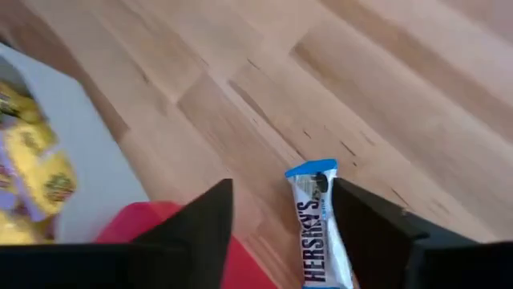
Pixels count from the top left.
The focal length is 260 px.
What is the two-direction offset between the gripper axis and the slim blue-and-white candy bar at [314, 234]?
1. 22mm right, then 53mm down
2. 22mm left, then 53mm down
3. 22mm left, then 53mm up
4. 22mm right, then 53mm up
1
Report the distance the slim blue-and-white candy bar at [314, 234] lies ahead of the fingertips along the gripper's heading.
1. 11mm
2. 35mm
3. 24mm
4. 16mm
2
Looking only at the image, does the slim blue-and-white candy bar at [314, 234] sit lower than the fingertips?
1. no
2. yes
2
